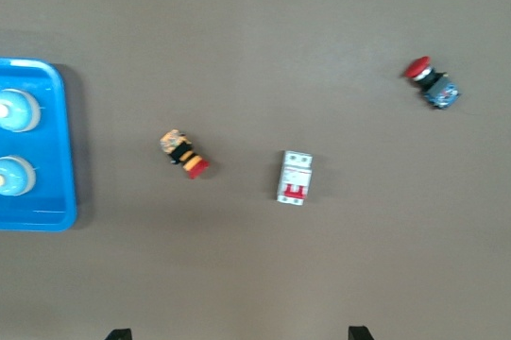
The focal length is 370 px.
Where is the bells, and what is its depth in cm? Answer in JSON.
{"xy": [8, 175], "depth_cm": 55.3}
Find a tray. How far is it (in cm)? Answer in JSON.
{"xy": [51, 161], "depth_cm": 58.5}
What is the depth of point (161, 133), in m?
0.574
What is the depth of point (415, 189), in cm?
59.4
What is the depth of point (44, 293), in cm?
65.4
